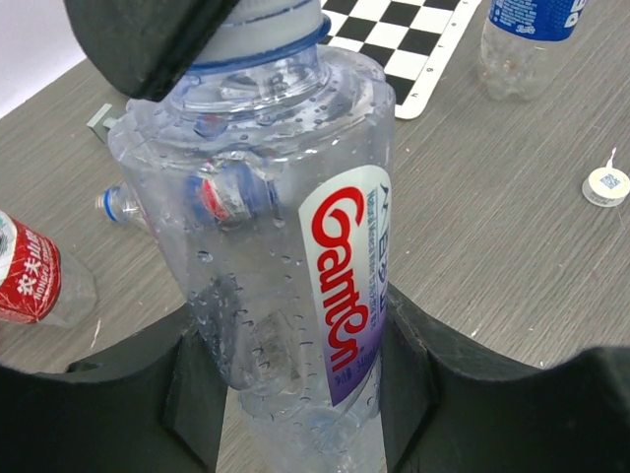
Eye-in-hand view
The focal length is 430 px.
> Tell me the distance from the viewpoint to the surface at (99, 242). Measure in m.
0.387 metres
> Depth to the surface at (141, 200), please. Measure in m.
0.074 metres
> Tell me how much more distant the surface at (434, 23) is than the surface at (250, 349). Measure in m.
0.372 metres
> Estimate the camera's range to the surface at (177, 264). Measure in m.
0.080 metres
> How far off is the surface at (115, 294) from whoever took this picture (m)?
0.359 metres
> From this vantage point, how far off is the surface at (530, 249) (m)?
0.325 metres
